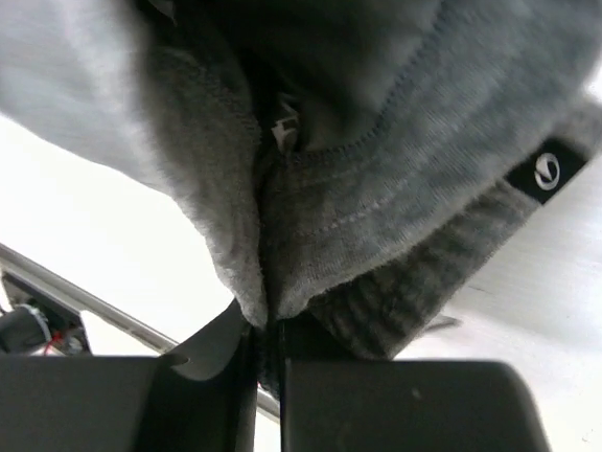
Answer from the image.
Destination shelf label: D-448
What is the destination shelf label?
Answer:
D-448
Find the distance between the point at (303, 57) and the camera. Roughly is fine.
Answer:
About 179 millimeters.
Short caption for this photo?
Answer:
Gripper holding grey fabric
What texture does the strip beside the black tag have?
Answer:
Ribbed
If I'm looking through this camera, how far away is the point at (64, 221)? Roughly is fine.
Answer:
About 431 millimeters.
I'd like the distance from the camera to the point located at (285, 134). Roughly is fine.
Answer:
About 173 millimeters.
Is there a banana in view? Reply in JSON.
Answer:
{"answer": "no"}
